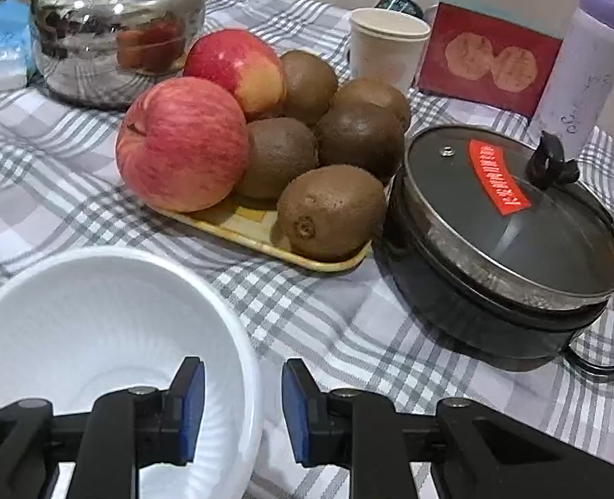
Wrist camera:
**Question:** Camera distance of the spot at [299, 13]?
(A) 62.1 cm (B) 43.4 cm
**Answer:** A

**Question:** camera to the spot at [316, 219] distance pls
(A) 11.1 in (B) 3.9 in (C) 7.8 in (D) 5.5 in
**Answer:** A

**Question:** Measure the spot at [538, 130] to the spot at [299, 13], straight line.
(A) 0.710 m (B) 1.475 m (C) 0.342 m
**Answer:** C

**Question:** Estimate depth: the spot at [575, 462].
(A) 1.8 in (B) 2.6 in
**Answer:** B

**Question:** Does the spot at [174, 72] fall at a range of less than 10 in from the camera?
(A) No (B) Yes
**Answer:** A

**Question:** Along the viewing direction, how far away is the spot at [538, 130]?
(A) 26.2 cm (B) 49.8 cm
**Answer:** B

